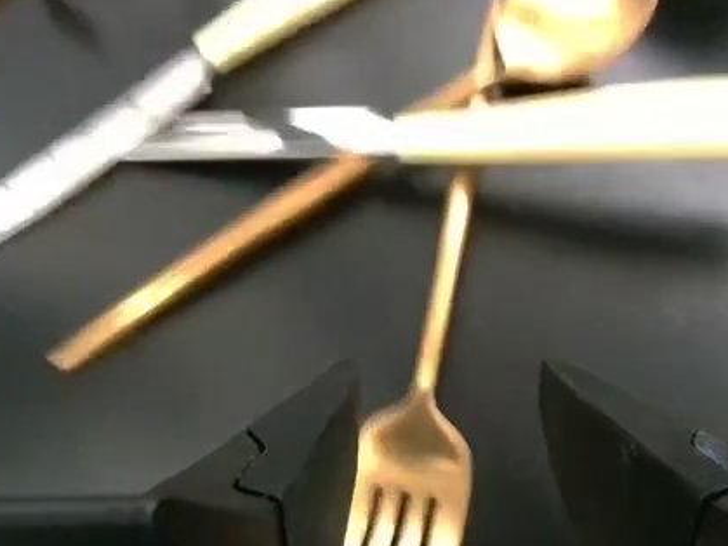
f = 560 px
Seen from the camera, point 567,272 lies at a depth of 0.146 meters.
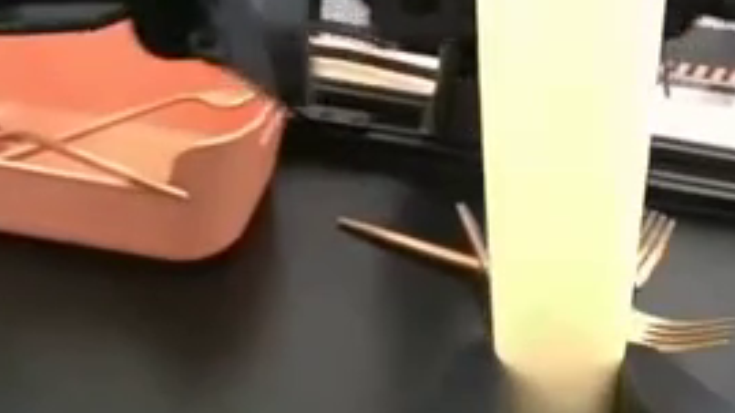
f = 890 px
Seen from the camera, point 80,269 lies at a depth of 0.454 meters.
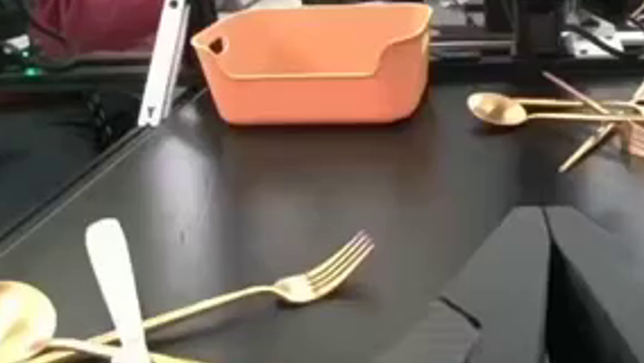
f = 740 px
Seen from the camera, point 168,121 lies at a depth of 0.725 meters.
